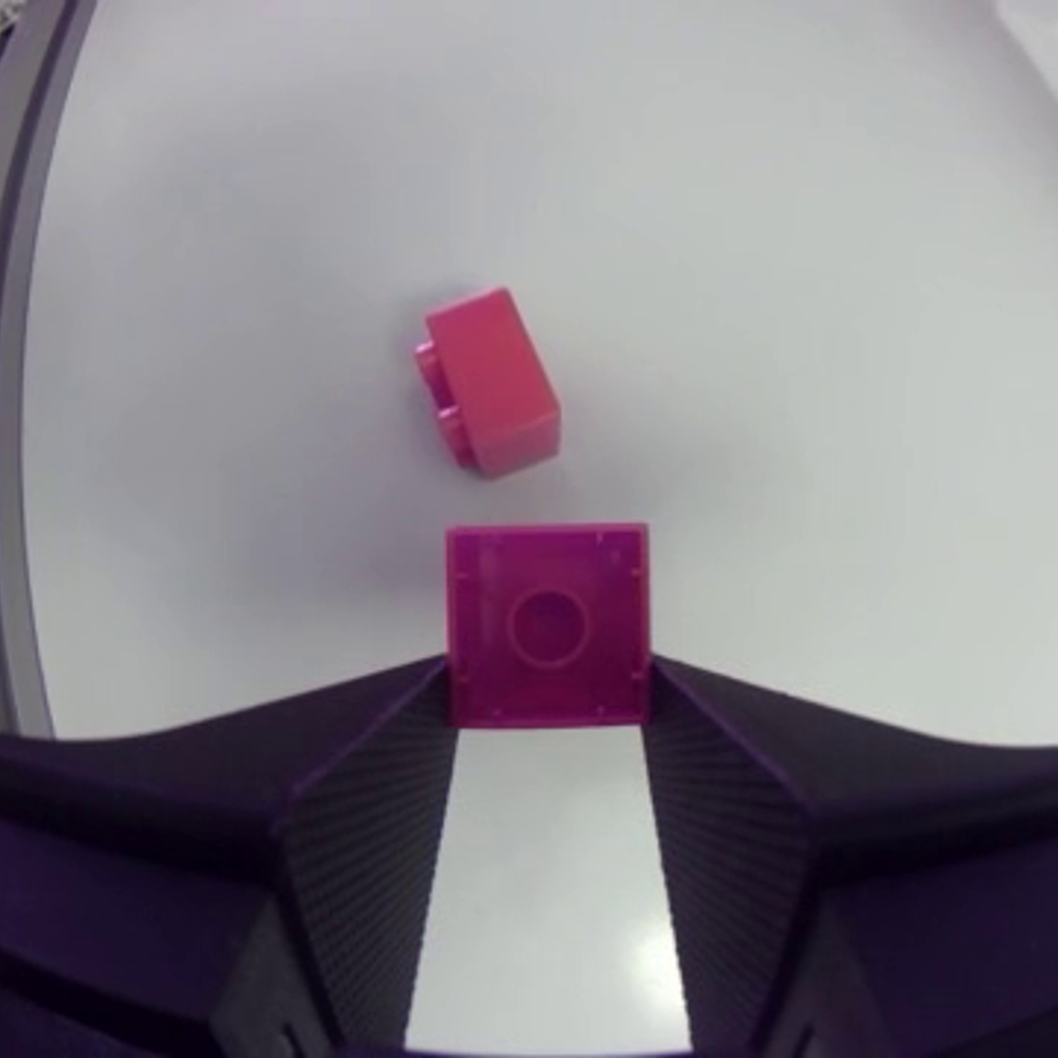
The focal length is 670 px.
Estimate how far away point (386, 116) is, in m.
0.186
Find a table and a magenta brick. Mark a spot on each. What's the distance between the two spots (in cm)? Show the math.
Table: pixel (909, 442), depth ≈ 16.5 cm
Magenta brick: pixel (548, 601), depth ≈ 10.3 cm
Difference in the image plane ≈ 10.3 cm
Depth difference = 16.5 − 10.3 = 6.2 cm
Total distance = √(difference in the image plane² + depth difference²) = √(10.3² + 6.2²) = 12.0 cm
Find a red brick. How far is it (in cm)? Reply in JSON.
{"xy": [489, 383], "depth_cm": 13.4}
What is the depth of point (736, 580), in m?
0.157
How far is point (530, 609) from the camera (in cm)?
10.2
